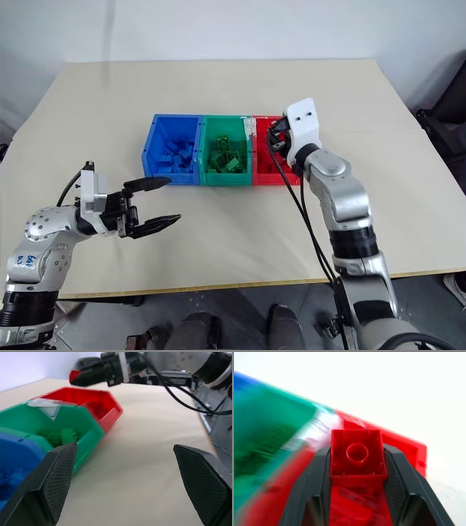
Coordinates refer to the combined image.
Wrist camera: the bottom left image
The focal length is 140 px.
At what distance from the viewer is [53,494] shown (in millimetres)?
64

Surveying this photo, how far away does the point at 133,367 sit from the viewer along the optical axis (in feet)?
0.839

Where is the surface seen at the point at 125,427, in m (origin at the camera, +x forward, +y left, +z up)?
(0.362, -0.023, 0.031)

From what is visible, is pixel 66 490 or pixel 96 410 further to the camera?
pixel 96 410

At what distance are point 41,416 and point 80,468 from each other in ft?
0.445

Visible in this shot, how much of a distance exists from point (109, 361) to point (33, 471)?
0.775 feet

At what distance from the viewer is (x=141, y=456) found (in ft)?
0.879

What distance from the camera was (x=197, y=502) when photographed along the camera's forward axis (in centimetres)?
7.4

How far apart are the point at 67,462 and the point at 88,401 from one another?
1.089ft

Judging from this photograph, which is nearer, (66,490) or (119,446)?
(66,490)

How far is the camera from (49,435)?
27.5cm

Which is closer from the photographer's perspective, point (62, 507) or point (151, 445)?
point (62, 507)

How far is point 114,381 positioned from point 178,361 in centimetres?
12.5

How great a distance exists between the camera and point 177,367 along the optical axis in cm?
27.1

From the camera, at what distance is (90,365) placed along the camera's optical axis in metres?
0.257

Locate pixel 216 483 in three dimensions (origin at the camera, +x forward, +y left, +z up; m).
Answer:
(0.061, -0.044, -0.019)

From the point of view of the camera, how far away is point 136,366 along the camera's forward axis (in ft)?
0.840
